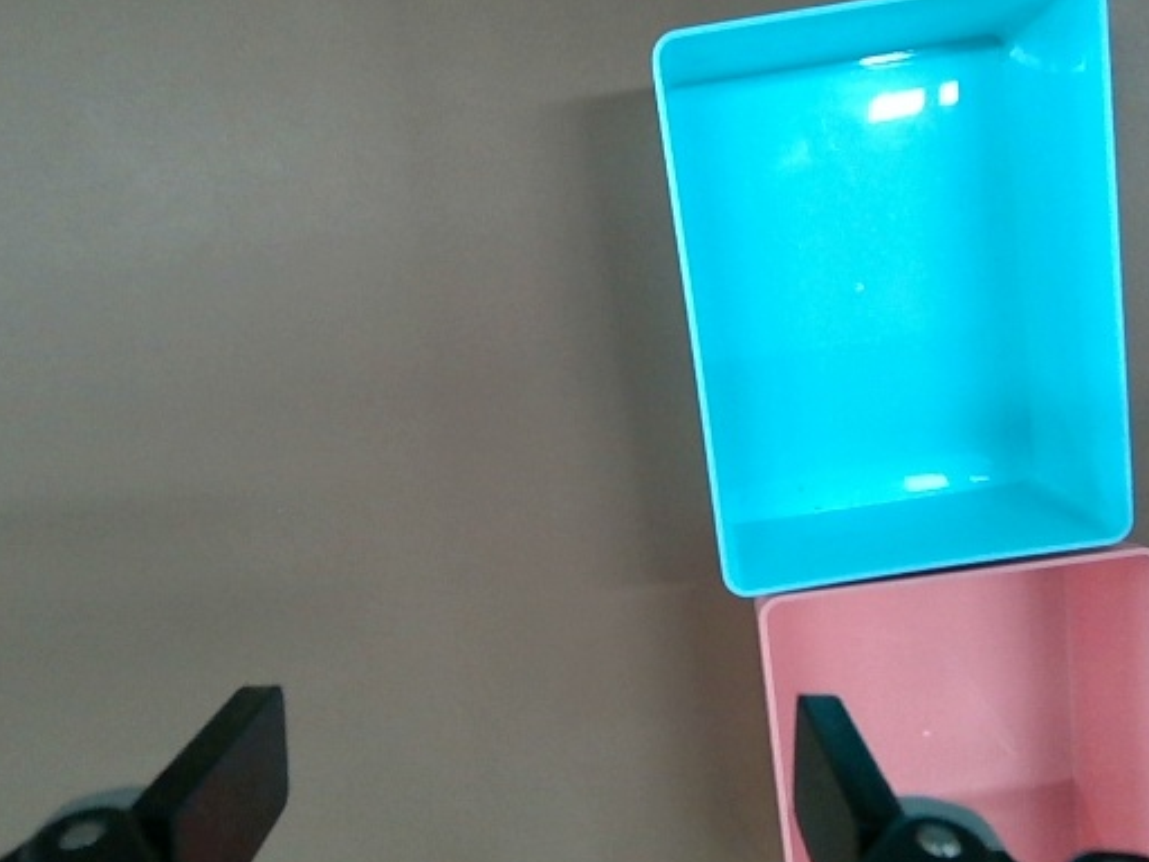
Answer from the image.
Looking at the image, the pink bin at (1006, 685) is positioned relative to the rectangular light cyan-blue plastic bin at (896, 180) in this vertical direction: down.
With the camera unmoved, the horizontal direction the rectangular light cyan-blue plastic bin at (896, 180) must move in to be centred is left.
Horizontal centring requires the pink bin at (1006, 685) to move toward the left.
